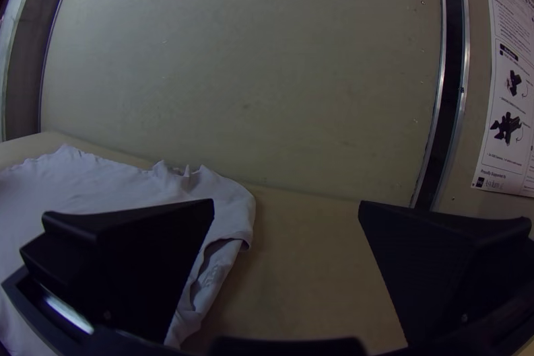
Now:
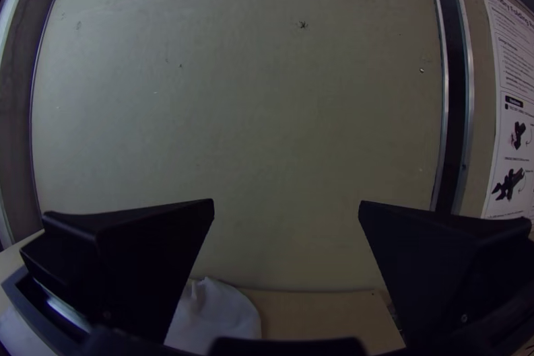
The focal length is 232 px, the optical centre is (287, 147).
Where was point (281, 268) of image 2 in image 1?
[283, 161]
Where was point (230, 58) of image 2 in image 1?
out of view
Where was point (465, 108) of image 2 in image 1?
[462, 41]
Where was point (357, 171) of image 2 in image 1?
[364, 67]
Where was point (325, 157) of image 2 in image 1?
[336, 50]
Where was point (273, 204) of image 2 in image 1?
[283, 87]
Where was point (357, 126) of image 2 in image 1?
[365, 31]
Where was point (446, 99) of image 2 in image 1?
[444, 29]
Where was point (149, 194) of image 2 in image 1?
[163, 78]
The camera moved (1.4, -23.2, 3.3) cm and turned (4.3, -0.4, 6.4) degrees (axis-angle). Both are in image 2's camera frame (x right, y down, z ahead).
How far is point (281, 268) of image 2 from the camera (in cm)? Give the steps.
Same point in image 1: (283, 161)
Lens distortion: too large to triangulate
Estimated depth: about 53.4 cm
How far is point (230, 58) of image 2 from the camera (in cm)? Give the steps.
Same point in image 1: out of view, so can't triangulate
Estimated depth: about 49.4 cm
